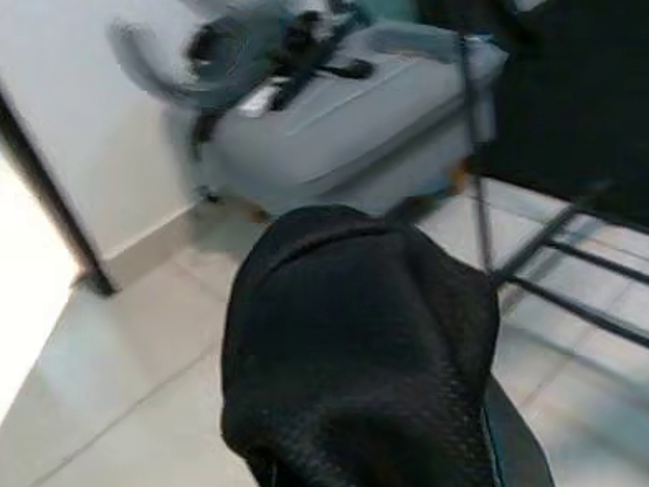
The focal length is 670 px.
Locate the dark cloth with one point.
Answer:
[355,354]

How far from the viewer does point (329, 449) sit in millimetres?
63

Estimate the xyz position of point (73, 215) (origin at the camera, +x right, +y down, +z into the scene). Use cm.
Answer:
(-50.6, -5.9, 135.2)

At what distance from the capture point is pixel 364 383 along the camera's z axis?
0.221ft

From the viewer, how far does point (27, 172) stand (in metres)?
1.279

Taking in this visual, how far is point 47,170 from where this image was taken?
4.231ft

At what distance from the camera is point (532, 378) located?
3.344ft

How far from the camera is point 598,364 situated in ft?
3.307

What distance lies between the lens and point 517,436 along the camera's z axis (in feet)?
0.220

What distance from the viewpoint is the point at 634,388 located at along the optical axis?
0.959 metres

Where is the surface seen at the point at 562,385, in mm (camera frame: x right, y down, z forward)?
(354, 210, 995)
